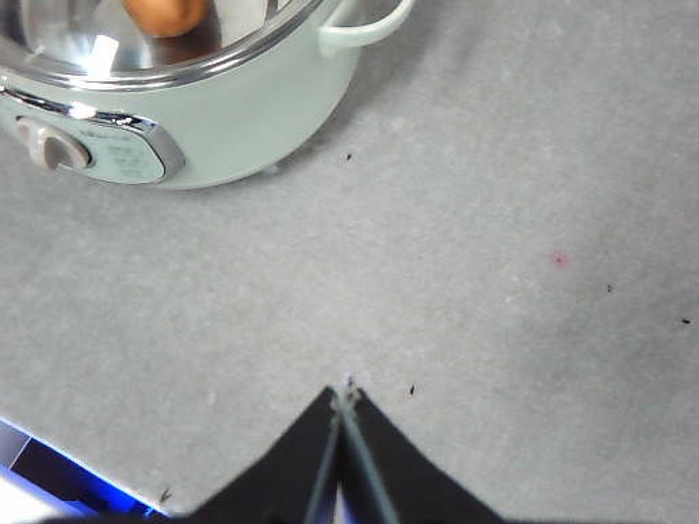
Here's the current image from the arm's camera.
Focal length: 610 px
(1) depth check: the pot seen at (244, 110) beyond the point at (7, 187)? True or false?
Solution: false
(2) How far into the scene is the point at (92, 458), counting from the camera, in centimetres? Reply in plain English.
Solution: The estimated depth of the point at (92, 458) from the camera is 36.9 centimetres.
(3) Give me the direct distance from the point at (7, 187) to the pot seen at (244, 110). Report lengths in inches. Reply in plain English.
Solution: The real-world distance between the point at (7, 187) and the pot seen at (244, 110) is approximately 7.7 inches.
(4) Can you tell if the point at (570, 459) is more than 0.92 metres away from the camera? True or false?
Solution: false
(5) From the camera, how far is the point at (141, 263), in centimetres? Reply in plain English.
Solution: The depth of the point at (141, 263) is 40.4 centimetres.
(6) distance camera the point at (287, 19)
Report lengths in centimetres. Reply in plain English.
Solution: The point at (287, 19) is at a depth of 30.1 centimetres.
